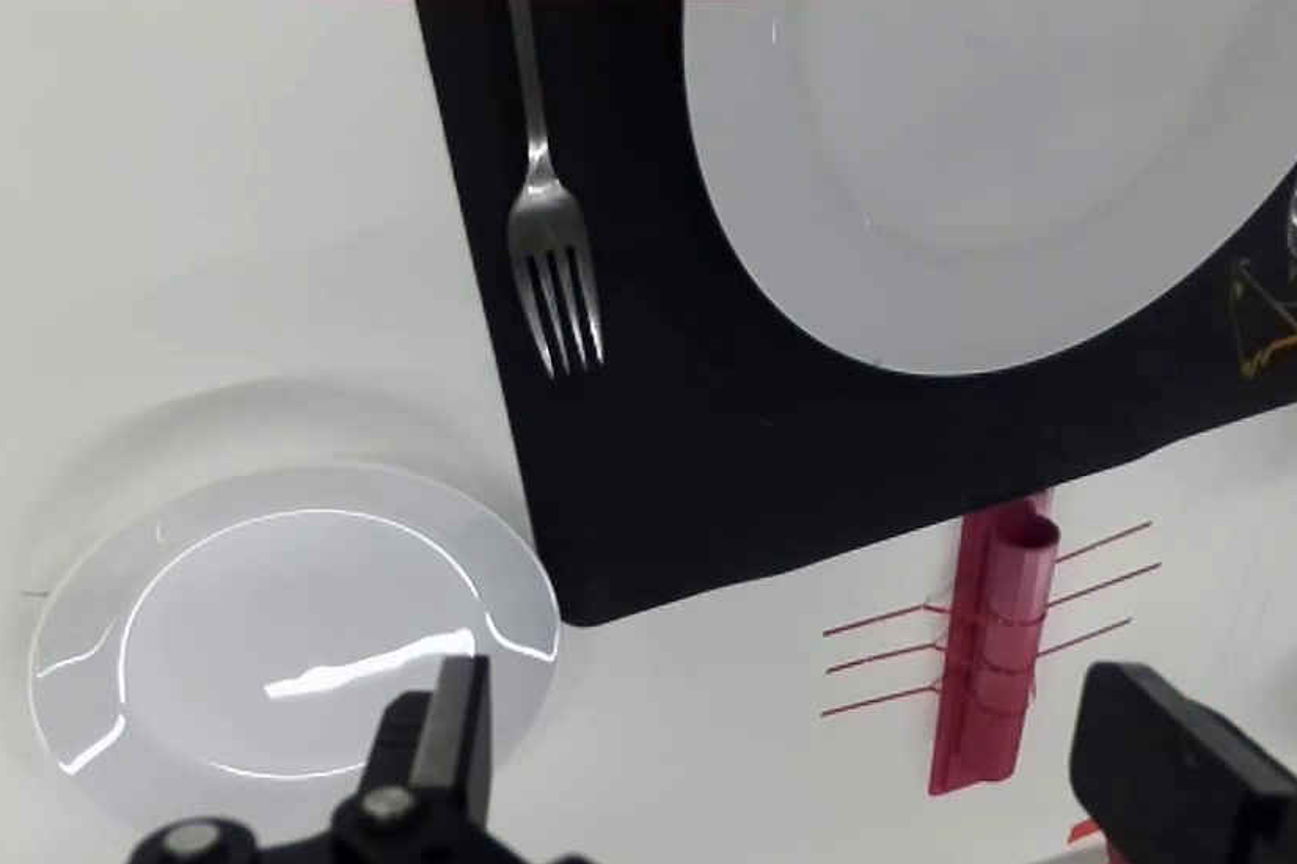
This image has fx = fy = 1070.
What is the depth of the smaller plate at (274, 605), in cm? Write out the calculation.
True size ≈ 18.5 cm
Edge pixels: (40, 739), (535, 559)
Size in the image = √((535 - 40)² + (739 - 559)²) = 527 px
Distance from the camera = focal length · true size / size in the image = 1070 · 18.5 / 527 = 37.6 cm
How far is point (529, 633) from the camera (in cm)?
41.6
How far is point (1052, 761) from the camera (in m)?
0.597
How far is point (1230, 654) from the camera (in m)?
0.584
